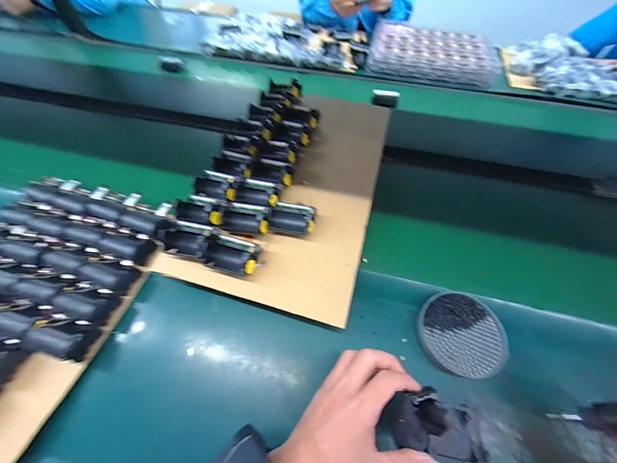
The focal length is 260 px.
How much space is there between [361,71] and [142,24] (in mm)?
1000

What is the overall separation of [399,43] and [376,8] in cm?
18.4

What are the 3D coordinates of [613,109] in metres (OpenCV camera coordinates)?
(0.828, -0.331, 0.710)

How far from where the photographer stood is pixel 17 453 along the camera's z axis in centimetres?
30.7

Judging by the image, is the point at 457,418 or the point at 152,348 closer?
the point at 457,418

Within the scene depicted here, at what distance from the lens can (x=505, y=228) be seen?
69.9 cm

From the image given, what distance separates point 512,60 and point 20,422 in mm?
1385

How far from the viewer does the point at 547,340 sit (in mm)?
384

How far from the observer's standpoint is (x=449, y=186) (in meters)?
0.677

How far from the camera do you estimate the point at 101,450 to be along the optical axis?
0.327m

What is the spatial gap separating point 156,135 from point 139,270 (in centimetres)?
48.1

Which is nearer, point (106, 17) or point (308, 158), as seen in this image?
point (308, 158)

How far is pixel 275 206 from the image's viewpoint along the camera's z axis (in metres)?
0.429

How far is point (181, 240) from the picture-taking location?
0.397m

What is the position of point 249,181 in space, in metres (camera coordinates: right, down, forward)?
(-0.102, -0.088, 0.454)

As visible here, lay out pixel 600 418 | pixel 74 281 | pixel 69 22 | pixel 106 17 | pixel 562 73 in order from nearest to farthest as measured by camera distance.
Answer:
pixel 600 418
pixel 74 281
pixel 562 73
pixel 69 22
pixel 106 17

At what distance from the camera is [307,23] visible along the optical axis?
1106 mm

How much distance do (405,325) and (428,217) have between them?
0.417m

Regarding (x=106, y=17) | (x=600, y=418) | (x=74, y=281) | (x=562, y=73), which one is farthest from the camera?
(x=106, y=17)

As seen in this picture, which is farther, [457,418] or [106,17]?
[106,17]

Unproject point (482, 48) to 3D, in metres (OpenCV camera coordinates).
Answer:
(0.547, -0.573, 0.819)

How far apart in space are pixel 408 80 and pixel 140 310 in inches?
35.20

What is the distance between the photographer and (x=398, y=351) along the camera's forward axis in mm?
381
